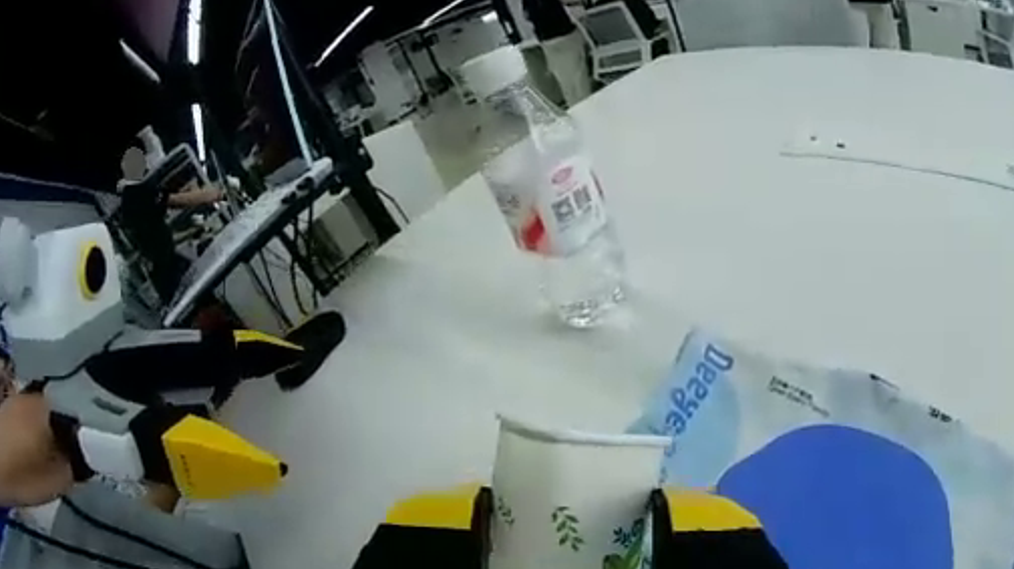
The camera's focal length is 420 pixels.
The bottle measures 56 mm across.
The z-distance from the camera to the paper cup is 100 mm.
